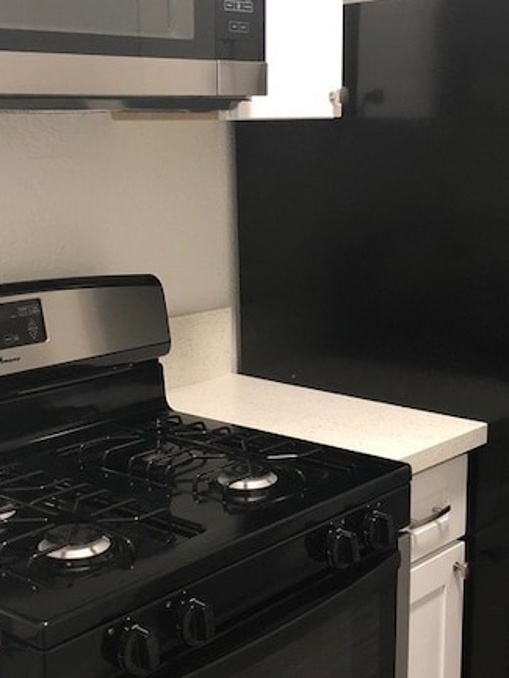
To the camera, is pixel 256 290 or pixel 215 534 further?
pixel 256 290

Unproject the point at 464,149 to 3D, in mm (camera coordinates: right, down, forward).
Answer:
(356, -321, 1925)

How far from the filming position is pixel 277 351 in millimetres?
2289

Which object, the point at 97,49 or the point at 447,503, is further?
the point at 447,503

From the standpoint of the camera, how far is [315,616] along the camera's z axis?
1.54 metres

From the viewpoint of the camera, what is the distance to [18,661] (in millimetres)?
1216

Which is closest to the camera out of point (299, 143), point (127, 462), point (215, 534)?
point (215, 534)

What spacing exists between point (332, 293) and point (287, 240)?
0.50 ft

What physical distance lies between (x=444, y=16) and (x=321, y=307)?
0.59 metres

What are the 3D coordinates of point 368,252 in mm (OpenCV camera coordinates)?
(212, -159, 2101)

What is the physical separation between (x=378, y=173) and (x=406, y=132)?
0.31ft

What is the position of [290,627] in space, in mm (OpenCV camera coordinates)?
(48, 384, 1496)

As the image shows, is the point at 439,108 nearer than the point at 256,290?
Yes

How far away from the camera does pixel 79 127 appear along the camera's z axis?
1997mm

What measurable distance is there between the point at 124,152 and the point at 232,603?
3.20ft

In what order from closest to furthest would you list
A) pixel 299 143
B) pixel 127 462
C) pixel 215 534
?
1. pixel 215 534
2. pixel 127 462
3. pixel 299 143

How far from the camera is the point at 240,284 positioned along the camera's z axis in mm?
2340

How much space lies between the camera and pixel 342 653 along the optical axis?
163 cm

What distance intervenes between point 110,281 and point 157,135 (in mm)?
357

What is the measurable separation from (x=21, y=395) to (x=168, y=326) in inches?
14.2

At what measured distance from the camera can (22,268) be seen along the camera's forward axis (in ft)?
6.35

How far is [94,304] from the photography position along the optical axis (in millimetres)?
1903

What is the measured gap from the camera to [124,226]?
6.94 ft
